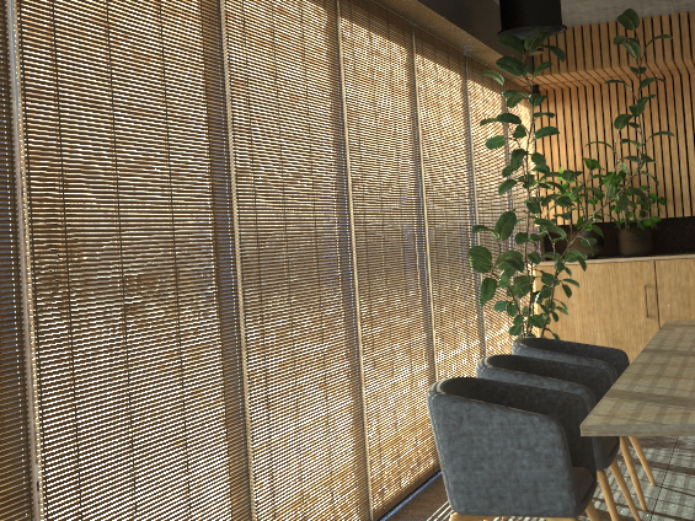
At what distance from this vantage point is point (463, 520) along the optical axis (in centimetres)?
475

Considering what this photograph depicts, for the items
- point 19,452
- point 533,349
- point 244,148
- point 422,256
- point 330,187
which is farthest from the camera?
point 422,256

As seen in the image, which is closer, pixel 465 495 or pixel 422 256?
pixel 465 495

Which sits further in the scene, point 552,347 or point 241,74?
point 552,347

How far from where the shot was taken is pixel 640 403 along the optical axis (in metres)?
4.04

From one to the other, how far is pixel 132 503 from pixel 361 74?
3.28 m

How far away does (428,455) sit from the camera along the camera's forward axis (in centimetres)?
718

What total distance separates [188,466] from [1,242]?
1.36 metres

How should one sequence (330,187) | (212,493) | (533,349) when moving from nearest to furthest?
(212,493), (330,187), (533,349)

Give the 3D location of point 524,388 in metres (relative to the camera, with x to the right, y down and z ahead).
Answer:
(0.82, 0.60, 5.11)

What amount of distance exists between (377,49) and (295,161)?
1.59 meters

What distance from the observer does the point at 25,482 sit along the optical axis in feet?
10.9

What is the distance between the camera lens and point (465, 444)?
4613 millimetres

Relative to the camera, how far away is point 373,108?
21.4ft

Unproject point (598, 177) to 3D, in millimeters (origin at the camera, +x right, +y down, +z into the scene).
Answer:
(2537, -841, 10976)

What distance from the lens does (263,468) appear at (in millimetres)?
4850

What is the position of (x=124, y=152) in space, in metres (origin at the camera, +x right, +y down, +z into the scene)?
(-0.80, -0.39, 3.90)

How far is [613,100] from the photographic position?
36.6 ft

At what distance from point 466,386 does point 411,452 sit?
6.13ft

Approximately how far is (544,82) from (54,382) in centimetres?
833

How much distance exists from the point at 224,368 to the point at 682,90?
7.98 m

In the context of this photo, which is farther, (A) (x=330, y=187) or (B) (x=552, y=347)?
(B) (x=552, y=347)

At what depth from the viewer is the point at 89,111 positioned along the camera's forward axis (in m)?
3.70
